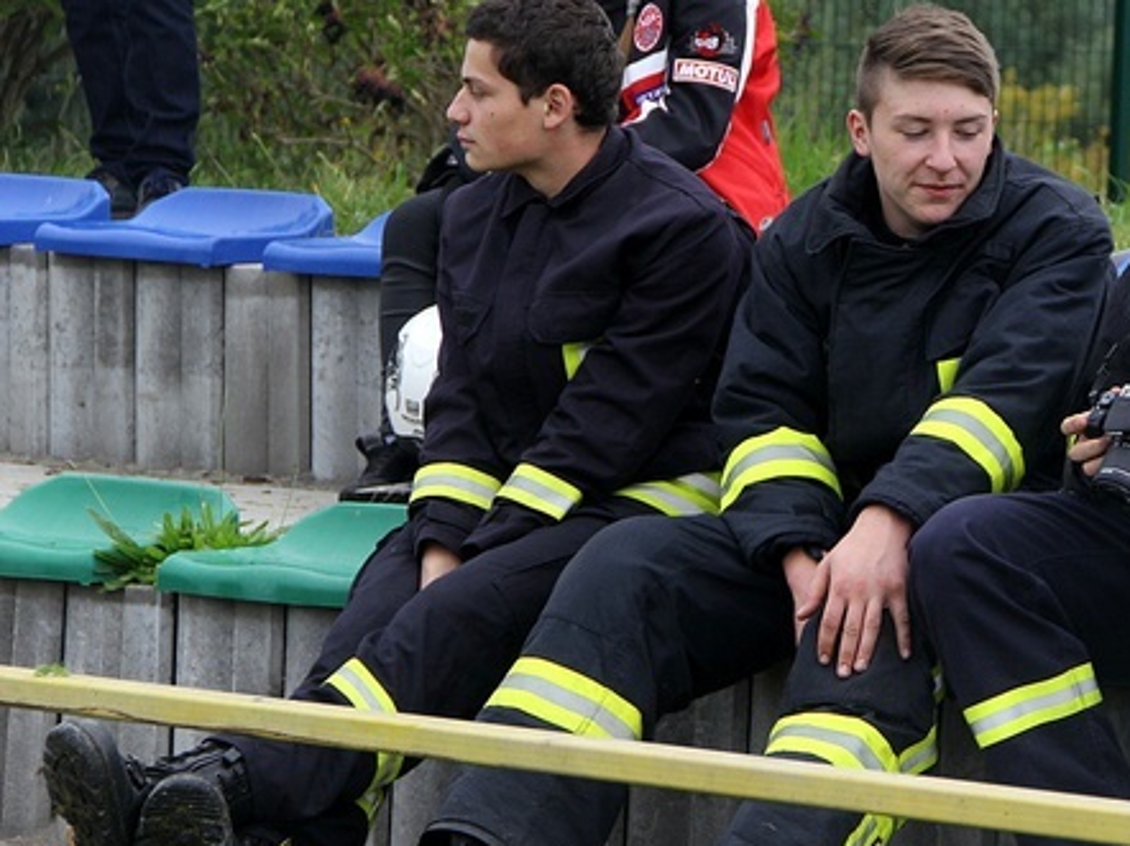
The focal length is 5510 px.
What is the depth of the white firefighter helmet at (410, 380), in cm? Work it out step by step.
Opposite edges: (429, 306), (398, 436)
True size ≈ 25.9 cm
Size in pixels = sqrt((429 - 398)^2 + (436 - 306)^2) = 134 px
Distance = focal length * true size / size in pixels = 5510 * 25.9 / 134 = 1065.0 cm
